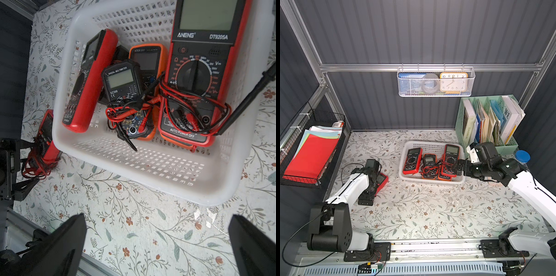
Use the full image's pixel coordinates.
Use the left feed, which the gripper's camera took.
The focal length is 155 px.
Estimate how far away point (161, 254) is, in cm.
31.4
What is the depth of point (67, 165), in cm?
46.2
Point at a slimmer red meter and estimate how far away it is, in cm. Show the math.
Location: (86, 83)
Opposite edges: (71, 131), (107, 29)
Size in pixels = √((107 − 71)² + (131 − 29)²) = 108 px
Actual size ≈ 18.7 cm
Distance from the camera = focal length × actual size / size in pixels = 155 × 18.7 / 108 = 26.8 cm
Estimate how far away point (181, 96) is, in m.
0.218
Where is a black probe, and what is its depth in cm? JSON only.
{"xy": [253, 93], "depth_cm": 15.1}
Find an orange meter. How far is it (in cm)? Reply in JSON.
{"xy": [147, 59], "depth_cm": 30.4}
